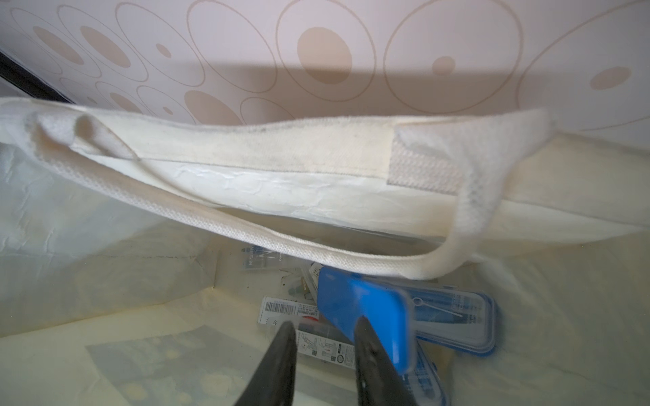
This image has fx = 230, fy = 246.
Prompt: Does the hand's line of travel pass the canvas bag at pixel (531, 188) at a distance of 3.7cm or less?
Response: no

